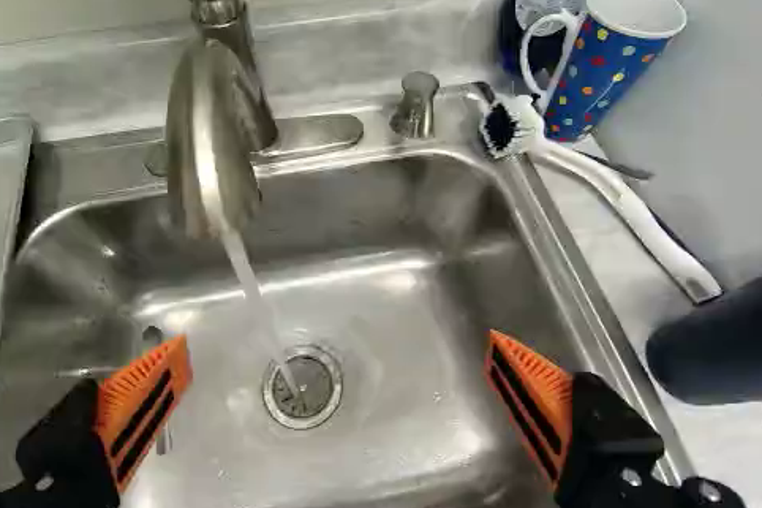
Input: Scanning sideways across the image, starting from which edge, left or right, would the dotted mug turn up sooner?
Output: right
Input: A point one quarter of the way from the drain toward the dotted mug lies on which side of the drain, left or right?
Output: right
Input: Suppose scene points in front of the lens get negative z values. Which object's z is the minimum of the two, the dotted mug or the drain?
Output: the drain
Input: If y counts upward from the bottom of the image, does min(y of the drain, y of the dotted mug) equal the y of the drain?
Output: yes
